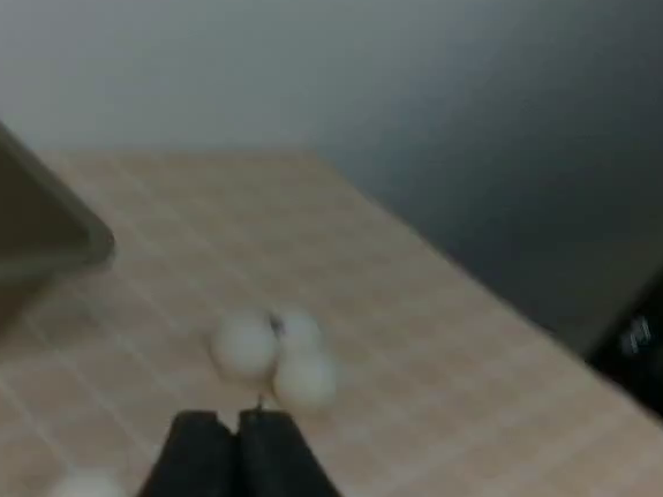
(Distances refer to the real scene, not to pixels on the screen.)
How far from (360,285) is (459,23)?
34.4cm

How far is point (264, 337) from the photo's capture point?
2.036ft

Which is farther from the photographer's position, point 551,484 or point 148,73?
point 148,73

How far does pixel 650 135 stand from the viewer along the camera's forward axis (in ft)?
5.416

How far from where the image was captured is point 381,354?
29.68 inches

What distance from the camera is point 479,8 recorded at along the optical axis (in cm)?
104.9

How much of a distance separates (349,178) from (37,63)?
45.8 centimetres

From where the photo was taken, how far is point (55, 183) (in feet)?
1.767

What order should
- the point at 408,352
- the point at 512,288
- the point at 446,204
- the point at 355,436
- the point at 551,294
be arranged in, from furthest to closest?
the point at 551,294
the point at 512,288
the point at 446,204
the point at 408,352
the point at 355,436

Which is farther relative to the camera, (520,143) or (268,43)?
(520,143)

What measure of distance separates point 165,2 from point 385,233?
31.2 cm

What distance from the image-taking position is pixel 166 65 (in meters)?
0.790

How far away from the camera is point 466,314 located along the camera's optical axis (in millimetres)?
886

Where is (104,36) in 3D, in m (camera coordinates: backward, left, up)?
(-0.726, 0.161, 0.152)

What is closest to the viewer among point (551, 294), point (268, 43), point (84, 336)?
point (84, 336)

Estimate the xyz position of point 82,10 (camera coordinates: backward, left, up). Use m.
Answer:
(-0.697, 0.170, 0.163)

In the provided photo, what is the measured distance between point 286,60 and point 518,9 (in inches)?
12.83

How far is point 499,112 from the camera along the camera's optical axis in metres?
1.234

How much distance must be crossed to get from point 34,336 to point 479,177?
83.3 centimetres

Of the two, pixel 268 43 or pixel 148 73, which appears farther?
pixel 268 43

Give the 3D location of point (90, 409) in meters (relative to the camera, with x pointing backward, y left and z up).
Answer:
(-0.541, 0.127, -0.086)

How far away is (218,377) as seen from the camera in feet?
2.057

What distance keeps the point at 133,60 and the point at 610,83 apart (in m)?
0.820
